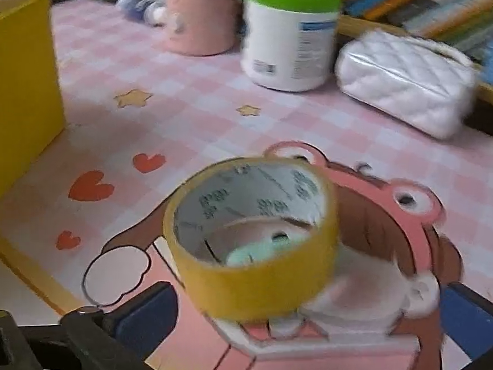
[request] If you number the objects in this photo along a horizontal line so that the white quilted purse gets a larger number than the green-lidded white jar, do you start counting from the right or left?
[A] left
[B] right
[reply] A
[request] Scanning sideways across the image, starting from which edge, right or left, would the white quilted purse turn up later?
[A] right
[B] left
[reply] B
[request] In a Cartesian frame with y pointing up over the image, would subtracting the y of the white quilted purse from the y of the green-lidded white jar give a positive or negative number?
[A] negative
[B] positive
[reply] B
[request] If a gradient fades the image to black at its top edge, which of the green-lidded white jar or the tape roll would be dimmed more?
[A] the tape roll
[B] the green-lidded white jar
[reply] B
